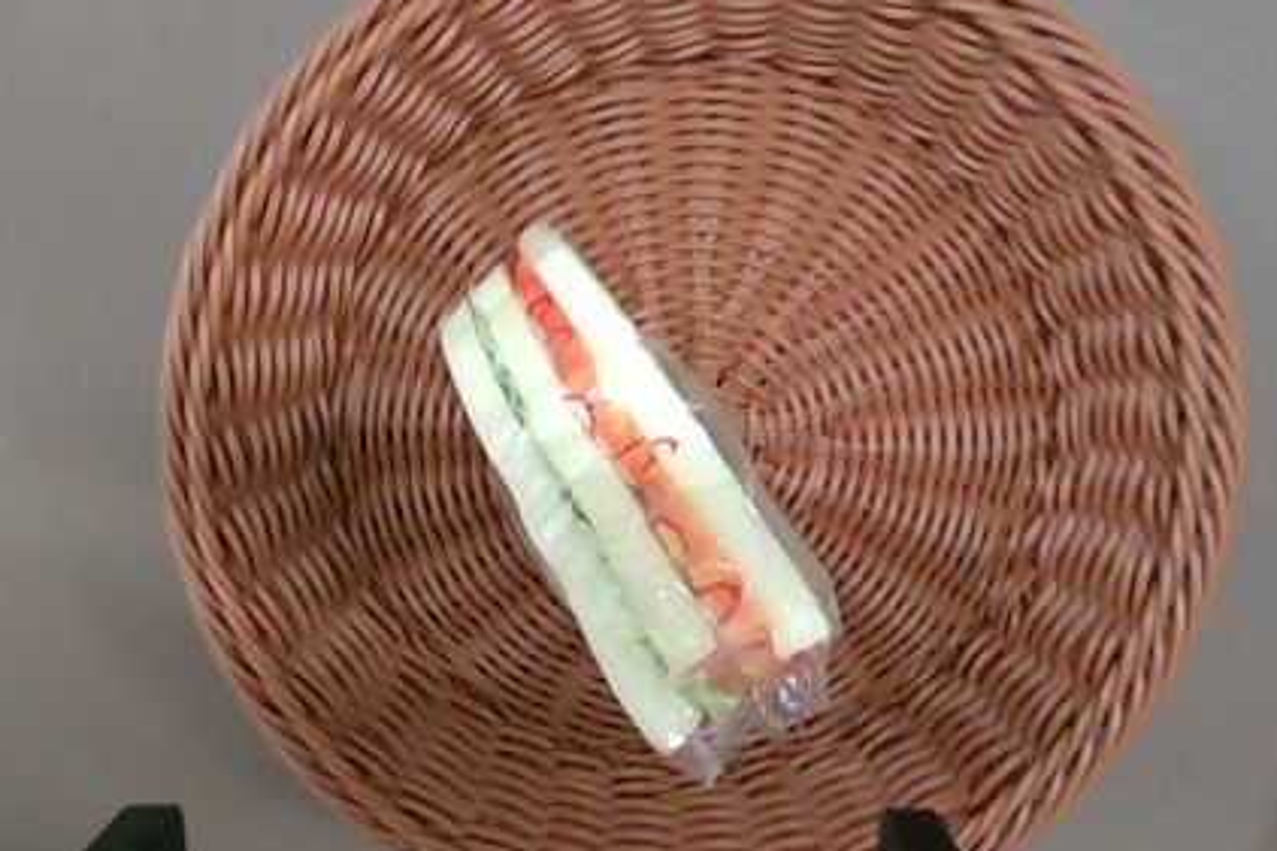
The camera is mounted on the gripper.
Prompt: Locate the plastic-wrapped triangular white-bread sandwich in 3D relative to the camera. Output x, y, z in cm, where the axes are x right, y down, z forward.
Response: (1.6, 3.5, 25.8)

